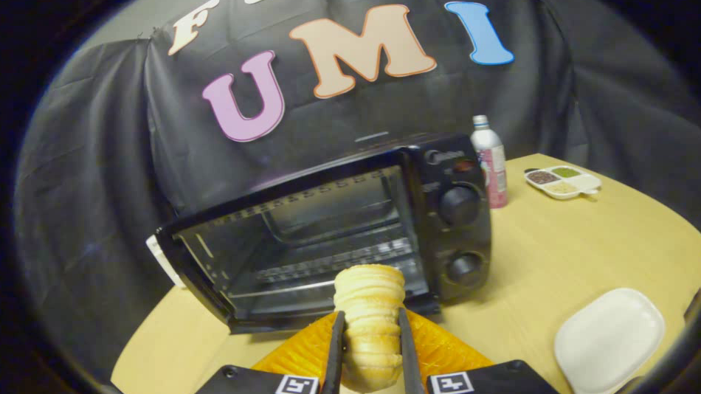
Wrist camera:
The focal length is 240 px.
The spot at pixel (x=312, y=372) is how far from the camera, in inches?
2.6 in
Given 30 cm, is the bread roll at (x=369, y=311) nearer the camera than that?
yes
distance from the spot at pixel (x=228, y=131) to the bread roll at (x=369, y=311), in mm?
764 mm
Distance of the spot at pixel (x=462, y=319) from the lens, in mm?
207 mm
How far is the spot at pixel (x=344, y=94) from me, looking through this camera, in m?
0.607 m
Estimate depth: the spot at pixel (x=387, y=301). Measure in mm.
129 mm
